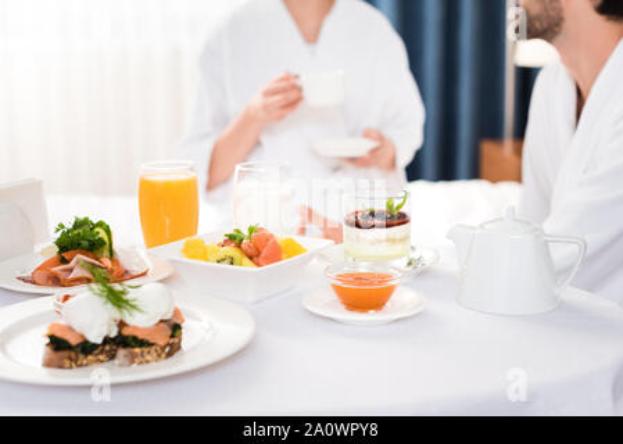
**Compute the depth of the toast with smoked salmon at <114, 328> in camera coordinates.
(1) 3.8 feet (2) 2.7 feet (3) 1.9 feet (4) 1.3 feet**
(1) 3.8 feet

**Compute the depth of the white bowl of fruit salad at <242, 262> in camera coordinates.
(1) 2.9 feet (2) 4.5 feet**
(2) 4.5 feet

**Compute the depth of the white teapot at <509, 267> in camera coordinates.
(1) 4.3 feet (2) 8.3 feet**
(1) 4.3 feet

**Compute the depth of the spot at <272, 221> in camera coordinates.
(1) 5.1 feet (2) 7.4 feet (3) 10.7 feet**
(1) 5.1 feet

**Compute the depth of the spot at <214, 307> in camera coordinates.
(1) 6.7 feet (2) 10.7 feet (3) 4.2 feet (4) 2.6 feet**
(3) 4.2 feet

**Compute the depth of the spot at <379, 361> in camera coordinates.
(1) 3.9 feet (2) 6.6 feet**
(1) 3.9 feet

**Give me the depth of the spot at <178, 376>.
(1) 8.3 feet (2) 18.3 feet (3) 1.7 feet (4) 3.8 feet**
(4) 3.8 feet

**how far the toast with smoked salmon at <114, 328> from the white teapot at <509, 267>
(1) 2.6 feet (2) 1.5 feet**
(2) 1.5 feet

